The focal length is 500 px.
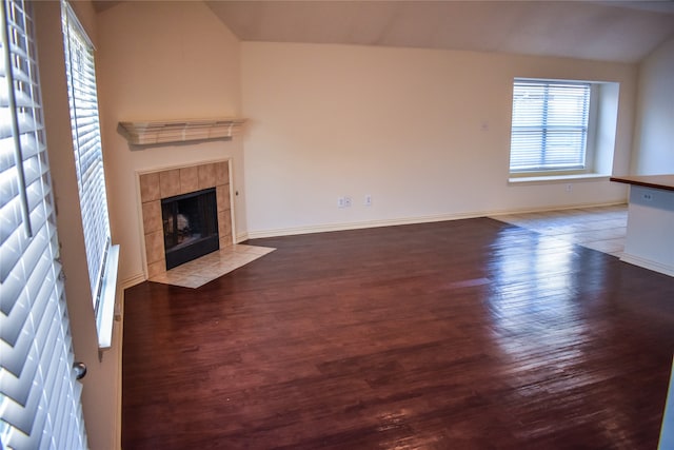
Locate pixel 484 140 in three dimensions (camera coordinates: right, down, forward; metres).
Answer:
(1.91, -1.09, 6.48)

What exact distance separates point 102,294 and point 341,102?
3.87 metres

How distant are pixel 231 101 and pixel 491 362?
3480 millimetres

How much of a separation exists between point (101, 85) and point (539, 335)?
3534mm

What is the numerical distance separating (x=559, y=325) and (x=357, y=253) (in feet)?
6.97

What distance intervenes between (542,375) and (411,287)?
1.47 metres

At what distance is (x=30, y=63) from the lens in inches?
44.7

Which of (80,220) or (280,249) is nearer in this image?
(80,220)

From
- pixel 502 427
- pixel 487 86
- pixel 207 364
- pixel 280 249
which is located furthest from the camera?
pixel 487 86

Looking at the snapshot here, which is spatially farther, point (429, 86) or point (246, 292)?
point (429, 86)

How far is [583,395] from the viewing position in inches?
98.6

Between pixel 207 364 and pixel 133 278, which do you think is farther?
pixel 133 278

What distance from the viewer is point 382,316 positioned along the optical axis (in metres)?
3.46

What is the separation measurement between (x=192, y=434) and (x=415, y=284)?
2.33 m

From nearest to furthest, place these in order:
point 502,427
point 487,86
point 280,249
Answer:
1. point 502,427
2. point 280,249
3. point 487,86

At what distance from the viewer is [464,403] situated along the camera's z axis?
244 cm

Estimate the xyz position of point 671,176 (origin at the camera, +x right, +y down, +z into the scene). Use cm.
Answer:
(309, -45, 464)

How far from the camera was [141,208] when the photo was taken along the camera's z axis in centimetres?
406

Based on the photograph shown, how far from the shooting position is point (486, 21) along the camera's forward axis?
5.57m

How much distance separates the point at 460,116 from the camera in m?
6.25

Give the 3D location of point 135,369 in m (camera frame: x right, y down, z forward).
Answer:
(-1.11, 0.79, 2.76)

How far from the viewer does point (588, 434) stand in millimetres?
2207

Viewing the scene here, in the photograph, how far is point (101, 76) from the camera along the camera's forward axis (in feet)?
12.3
